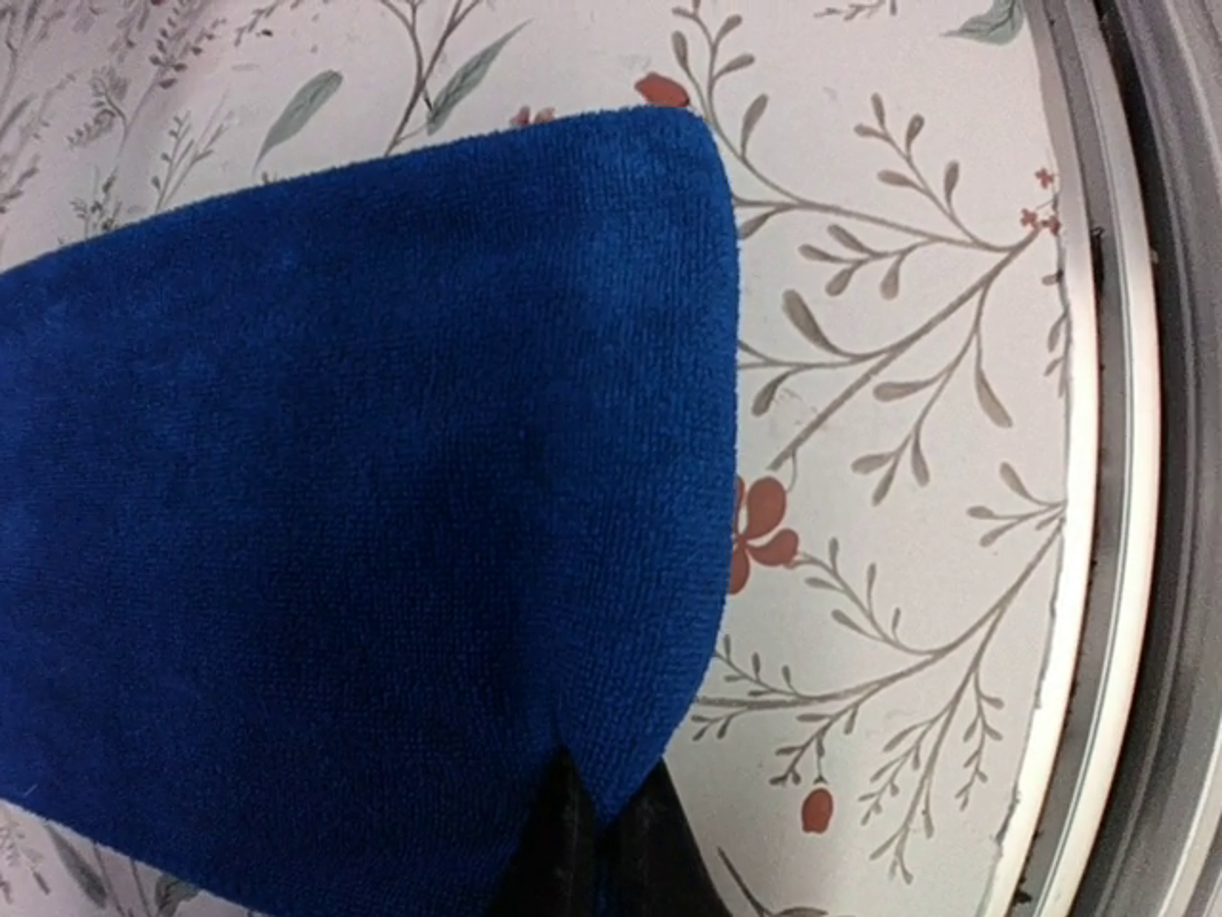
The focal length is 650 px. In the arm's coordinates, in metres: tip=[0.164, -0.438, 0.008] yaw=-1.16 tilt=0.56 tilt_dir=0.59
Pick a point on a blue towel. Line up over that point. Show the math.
Blue towel: at (367, 440)
Going straight down, the gripper lands at: (607, 778)
Gap right in the image ~ -0.039 m
Gap up in the image ~ 0.054 m
Image right, in the arm's axes = (cos(yaw), sin(yaw)) = (cos(-1.16), sin(-1.16)) = (0.399, -0.917)
Image up, in the arm's axes = (-sin(yaw), cos(yaw)) = (0.917, 0.399)
Move = gap right * image right + gap up * image up = -0.039 * (0.399, -0.917) + 0.054 * (0.917, 0.399) = (0.034, 0.057) m
Goal = tip + move = (0.164, -0.438) + (0.034, 0.057) = (0.198, -0.381) m
Distance to move = sqrt(0.034**2 + 0.057**2) = 0.066 m
Lined up before the move (within 0.02 m)? 0.066 >= 0.02, so no
